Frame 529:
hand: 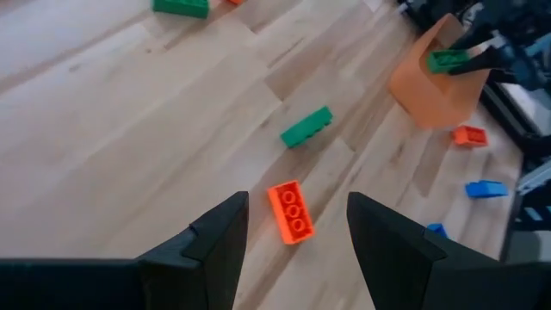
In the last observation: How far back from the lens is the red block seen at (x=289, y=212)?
0.320 meters

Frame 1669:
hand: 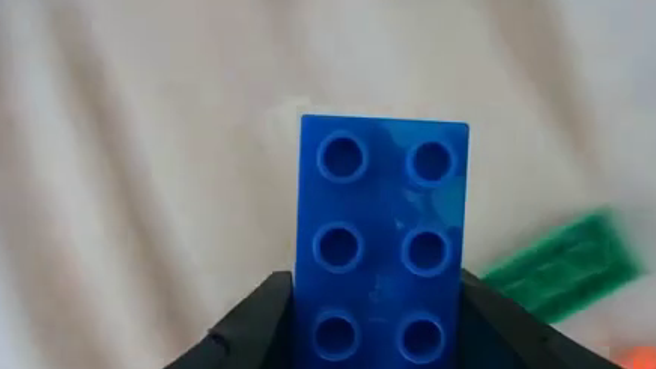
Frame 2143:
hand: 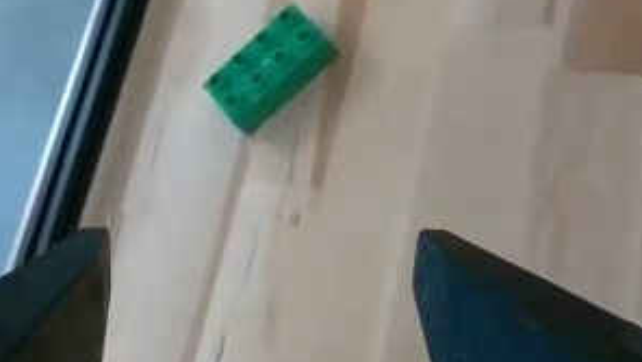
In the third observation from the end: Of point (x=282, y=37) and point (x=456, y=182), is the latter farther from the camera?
yes

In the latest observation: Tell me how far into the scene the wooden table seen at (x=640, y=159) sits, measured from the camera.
0.308 meters

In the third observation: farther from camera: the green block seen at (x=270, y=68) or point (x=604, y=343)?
the green block seen at (x=270, y=68)

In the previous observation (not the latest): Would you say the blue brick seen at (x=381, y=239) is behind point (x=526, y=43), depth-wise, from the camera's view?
no

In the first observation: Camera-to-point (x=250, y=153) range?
0.334 meters

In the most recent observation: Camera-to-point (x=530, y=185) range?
0.319 meters

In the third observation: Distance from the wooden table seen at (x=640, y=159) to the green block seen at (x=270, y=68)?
0.169 meters

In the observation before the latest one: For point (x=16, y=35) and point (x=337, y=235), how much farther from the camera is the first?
0.168 meters

